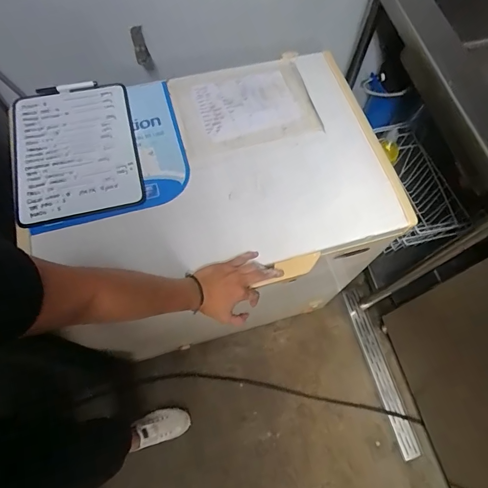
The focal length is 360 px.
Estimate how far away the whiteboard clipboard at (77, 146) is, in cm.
72.5
